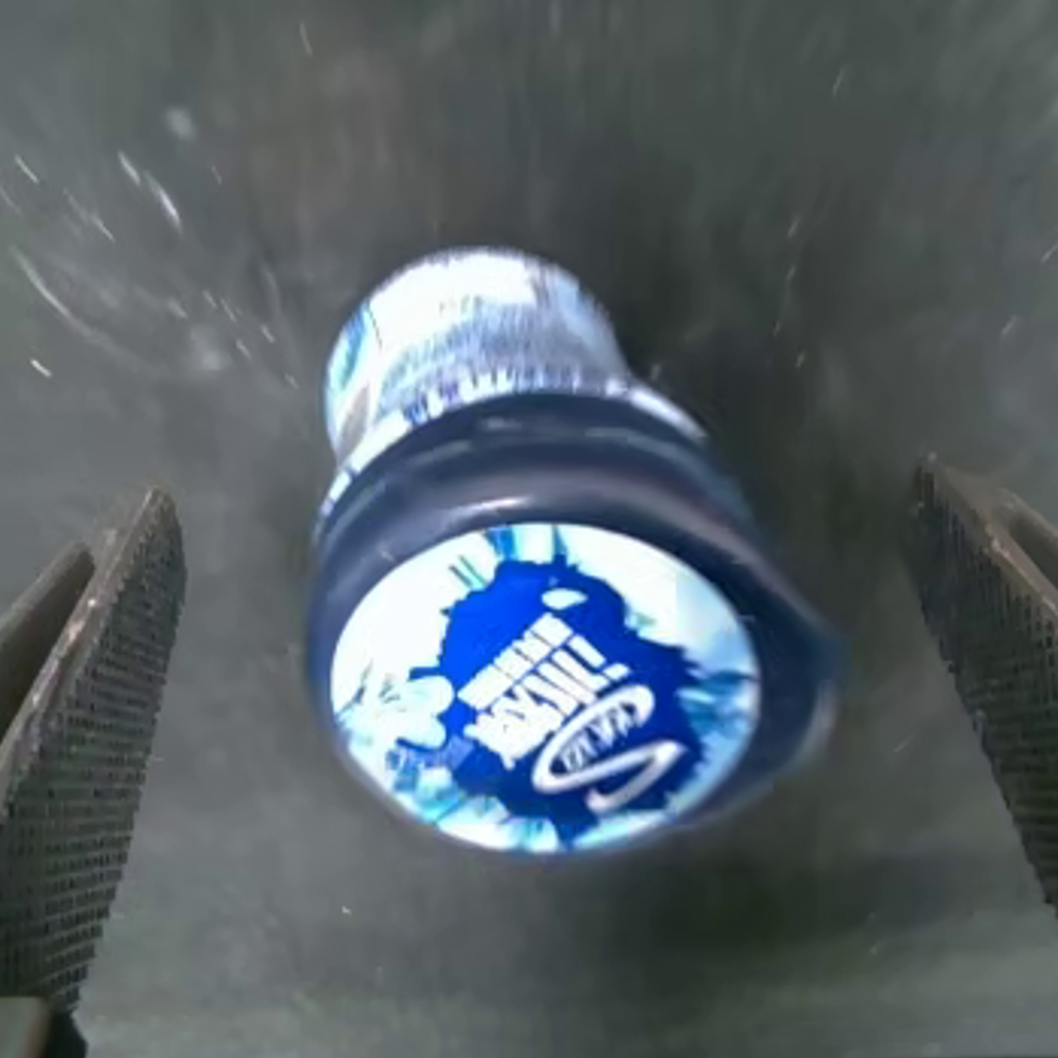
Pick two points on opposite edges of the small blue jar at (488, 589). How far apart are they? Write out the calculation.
True span ≈ 4.6 cm
Edge pixels: (319, 702), (706, 446)
Span in the image = √((706 − 319)² + (702 − 446)²) = 464 px
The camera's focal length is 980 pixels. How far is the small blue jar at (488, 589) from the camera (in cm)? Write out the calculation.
Depth = focal length × true span ÷ span in the image = 980 × 4.6 ÷ 464 = 9.7 cm
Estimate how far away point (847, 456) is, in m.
0.17
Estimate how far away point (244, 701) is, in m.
0.19
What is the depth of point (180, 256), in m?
0.15
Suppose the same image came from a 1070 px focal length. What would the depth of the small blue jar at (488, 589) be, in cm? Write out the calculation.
Depth = focal length × true span ÷ span in the image = 1070 × 4.6 ÷ 464 = 10.6 cm
